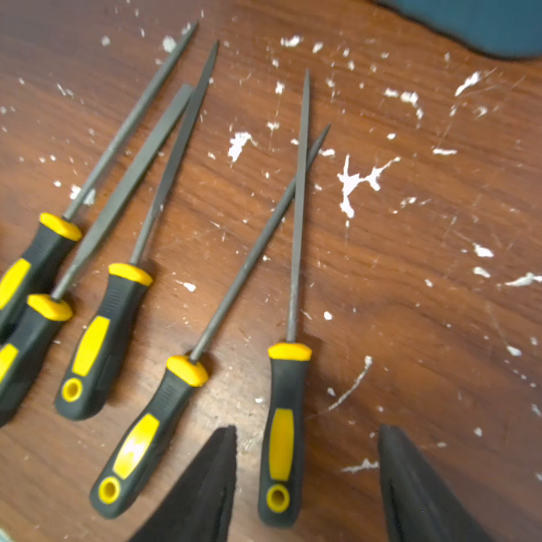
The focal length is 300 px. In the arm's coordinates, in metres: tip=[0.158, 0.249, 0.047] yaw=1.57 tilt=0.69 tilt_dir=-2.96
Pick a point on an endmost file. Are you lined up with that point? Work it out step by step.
Endmost file: at (282, 437)
Where the gripper would land, going straight down: (313, 422)
Offset right in the image ≈ -0.011 m
Offset up in the image ≈ -0.002 m
Image right, in the arm's axes = (cos(yaw), sin(yaw)) = (cos(1.57), sin(1.57)) = (0.001, 1.000)
Image up, in the arm's axes = (-sin(yaw), cos(yaw)) = (-1.000, 0.001)
Move = offset right × image right + offset up × image up = -0.011 × (0.001, 1.000) + (-0.002) × (-1.000, 0.001) = (0.002, -0.011) m
Target = tip + move = (0.158, 0.249) + (0.002, -0.011) = (0.160, 0.238) m
Length of the move = √(0.002² + (-0.011)²) = 0.011 m
Lined up (within 0.02 m)? 0.011 < 0.02, so yes
